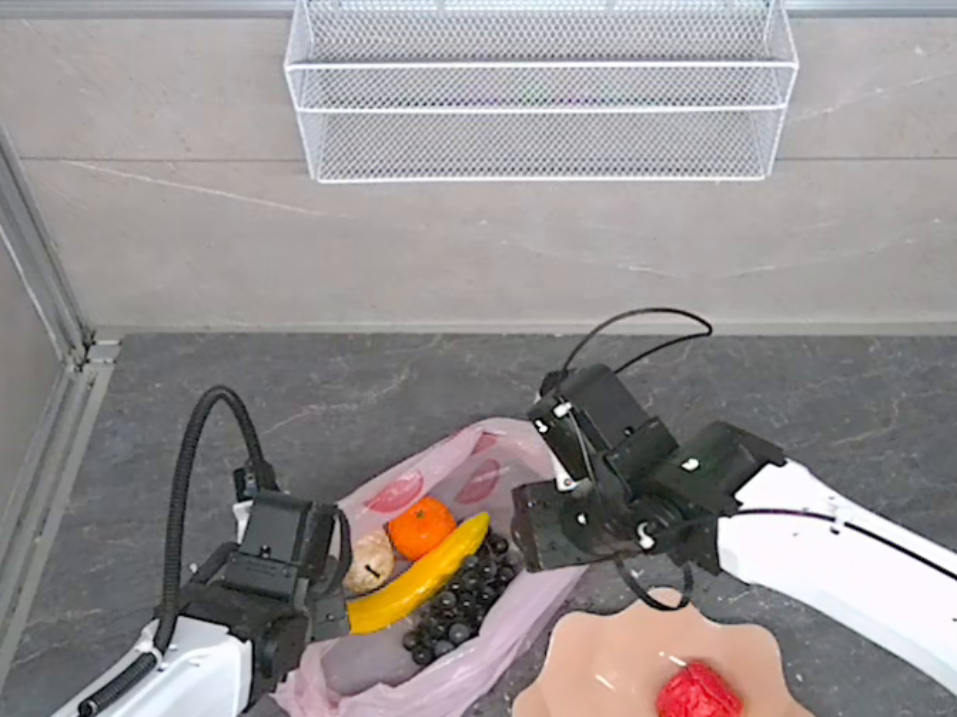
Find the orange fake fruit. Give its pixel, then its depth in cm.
(420, 526), 100.1 cm
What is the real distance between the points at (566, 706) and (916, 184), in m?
0.659
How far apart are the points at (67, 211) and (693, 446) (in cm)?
82.5
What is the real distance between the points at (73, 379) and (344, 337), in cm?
33.6
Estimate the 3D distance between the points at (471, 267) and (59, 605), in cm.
56.2
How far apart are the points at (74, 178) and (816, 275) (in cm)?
83.1
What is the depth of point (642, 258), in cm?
118.1
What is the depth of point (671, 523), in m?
0.606
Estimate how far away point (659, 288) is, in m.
1.217
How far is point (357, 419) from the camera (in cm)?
115.5
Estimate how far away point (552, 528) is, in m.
0.772
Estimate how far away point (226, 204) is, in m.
1.129
